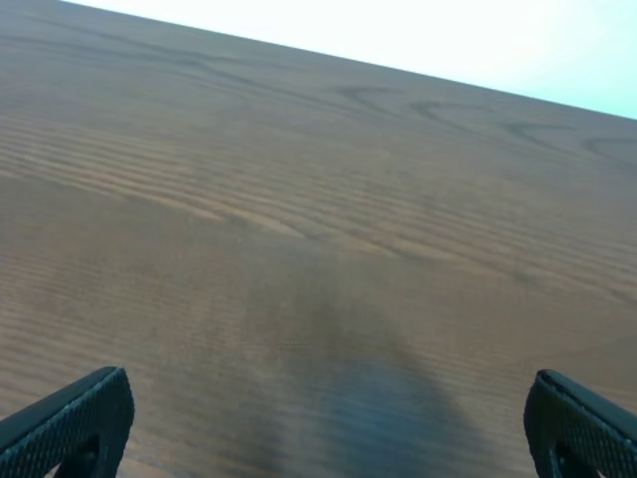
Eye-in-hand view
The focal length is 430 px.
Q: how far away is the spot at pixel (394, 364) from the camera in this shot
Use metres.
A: 0.259 m
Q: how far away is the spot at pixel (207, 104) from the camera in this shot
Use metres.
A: 0.436 m
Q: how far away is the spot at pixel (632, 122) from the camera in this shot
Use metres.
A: 0.559 m
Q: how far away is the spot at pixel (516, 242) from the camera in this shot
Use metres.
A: 0.353 m
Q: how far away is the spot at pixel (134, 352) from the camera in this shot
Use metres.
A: 0.242 m
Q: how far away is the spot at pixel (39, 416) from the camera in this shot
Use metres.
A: 0.070 m
